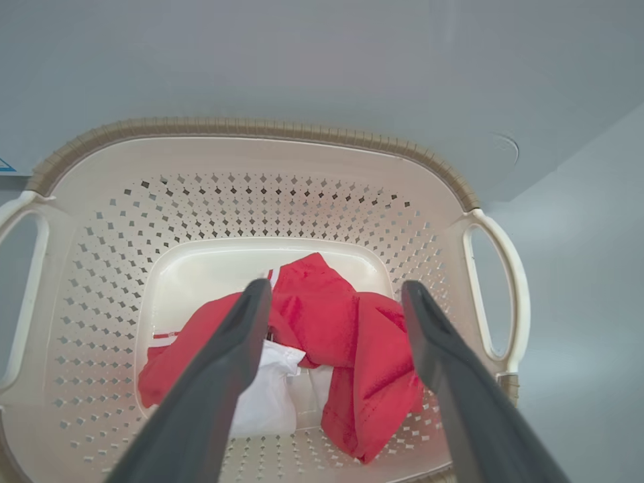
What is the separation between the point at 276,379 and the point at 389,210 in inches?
6.01

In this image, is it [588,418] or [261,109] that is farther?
[588,418]

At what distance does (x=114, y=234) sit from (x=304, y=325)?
0.156 metres

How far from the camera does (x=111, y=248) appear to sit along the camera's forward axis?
25.3cm

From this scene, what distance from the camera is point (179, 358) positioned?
206 millimetres

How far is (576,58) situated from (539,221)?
24.6 centimetres

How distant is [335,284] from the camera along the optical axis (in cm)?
25.2

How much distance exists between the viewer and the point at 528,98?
22.1cm

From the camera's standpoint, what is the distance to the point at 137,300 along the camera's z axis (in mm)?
279

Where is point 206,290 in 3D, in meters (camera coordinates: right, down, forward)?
(-0.102, 0.044, 0.300)

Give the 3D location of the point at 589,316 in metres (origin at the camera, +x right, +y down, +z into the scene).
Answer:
(0.303, 0.086, 0.349)

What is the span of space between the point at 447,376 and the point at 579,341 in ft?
1.263

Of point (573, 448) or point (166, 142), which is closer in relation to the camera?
point (166, 142)

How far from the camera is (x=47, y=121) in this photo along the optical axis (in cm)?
22.3

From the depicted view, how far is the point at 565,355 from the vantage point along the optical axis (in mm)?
327

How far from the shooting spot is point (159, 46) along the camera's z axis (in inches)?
6.91

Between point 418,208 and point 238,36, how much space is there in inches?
6.31

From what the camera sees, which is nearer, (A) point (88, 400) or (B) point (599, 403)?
(A) point (88, 400)

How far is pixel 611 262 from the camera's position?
1.257 feet

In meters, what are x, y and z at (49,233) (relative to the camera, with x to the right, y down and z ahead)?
(-0.160, -0.005, 0.197)

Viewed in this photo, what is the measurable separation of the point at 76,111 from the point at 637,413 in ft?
1.870
